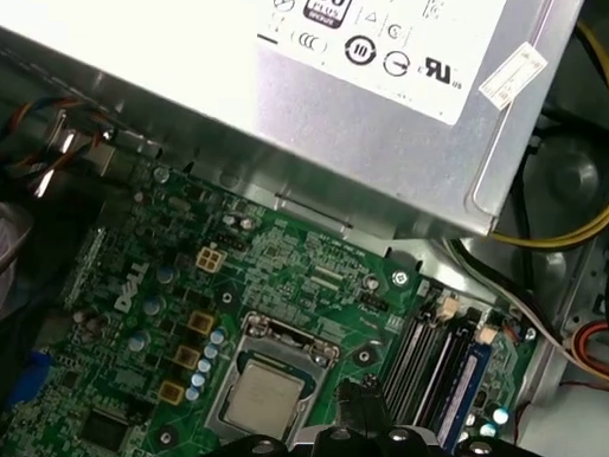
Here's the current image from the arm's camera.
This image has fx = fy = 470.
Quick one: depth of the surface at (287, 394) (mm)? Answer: Around 231 mm.
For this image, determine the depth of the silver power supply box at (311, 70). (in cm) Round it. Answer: 10 cm or so.
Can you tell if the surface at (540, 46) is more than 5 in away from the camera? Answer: no
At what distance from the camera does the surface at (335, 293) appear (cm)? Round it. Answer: About 24 cm from the camera.
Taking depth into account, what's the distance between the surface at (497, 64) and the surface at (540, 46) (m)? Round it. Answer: Somewhere around 0.01 m.
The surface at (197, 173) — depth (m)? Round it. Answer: I'd estimate 0.25 m.
